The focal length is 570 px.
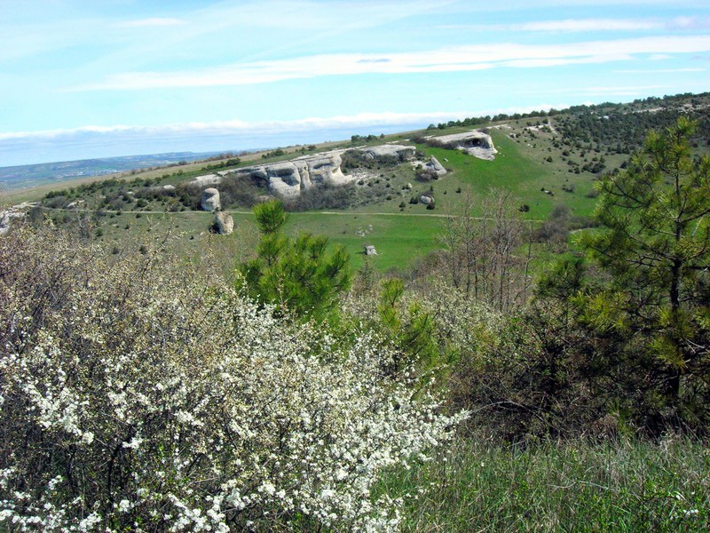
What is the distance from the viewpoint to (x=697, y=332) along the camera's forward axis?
7160 millimetres

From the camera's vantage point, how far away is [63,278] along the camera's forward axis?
24.7 feet

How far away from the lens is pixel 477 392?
9000mm

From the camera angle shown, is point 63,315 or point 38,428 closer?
point 38,428

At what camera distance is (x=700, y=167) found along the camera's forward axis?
8.07 m

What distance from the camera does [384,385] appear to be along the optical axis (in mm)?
7684

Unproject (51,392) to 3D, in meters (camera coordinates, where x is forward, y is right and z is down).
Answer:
(4.50, -2.39, 0.99)

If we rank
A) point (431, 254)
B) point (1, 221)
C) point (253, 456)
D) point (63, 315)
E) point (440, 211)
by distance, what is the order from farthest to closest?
point (440, 211)
point (431, 254)
point (1, 221)
point (63, 315)
point (253, 456)

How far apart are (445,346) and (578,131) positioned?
72.2m

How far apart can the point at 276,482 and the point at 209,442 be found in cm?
59

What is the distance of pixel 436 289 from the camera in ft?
65.4

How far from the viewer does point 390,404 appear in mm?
5223

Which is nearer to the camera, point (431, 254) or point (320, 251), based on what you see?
point (320, 251)

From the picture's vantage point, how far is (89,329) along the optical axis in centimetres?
529

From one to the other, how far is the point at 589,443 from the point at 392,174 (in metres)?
57.4

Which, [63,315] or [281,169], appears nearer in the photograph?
[63,315]

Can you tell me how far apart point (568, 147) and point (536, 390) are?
69354 millimetres

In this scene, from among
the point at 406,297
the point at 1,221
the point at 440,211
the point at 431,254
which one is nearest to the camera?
the point at 1,221

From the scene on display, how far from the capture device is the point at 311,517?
4133 mm

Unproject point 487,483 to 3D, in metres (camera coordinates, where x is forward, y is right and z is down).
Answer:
(5.04, 1.17, 1.91)

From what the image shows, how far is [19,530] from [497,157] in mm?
67676

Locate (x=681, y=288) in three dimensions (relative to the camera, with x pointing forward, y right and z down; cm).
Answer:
(783, 447, 30)

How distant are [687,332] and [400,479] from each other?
427 cm
